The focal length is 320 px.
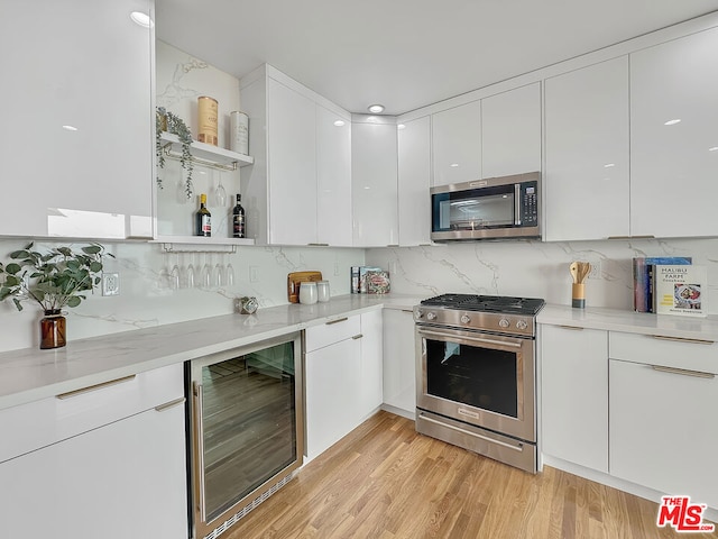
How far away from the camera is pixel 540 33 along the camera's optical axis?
1766mm

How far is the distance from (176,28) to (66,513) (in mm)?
2157

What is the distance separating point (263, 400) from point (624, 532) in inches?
72.1

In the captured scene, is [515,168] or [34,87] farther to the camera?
[515,168]

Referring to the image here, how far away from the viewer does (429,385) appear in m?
2.30

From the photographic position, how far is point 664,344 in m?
1.57

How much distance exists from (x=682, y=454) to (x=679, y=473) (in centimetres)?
10

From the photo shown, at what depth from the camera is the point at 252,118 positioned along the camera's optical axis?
211cm

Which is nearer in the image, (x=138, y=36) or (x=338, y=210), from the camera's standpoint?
(x=138, y=36)

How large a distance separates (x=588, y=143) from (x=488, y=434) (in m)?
1.91

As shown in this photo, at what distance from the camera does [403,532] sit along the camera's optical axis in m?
1.50

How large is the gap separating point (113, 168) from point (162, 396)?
37.7 inches

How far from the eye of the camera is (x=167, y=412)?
1261mm

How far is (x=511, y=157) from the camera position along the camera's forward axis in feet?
7.38

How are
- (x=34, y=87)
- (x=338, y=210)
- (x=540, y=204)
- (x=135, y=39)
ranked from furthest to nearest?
(x=338, y=210)
(x=540, y=204)
(x=135, y=39)
(x=34, y=87)

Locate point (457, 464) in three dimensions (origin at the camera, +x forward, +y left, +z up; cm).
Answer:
(200, -61, -121)

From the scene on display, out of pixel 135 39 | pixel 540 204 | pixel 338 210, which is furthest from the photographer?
pixel 338 210

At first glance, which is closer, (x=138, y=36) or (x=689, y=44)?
(x=138, y=36)

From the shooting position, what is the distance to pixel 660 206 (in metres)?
1.79

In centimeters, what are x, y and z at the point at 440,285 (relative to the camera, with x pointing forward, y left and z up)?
(293, -74, -15)

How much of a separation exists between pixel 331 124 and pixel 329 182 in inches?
18.3

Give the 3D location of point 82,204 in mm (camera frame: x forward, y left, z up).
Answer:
(1268, 1090, 254)

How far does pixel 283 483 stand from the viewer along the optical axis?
5.89ft
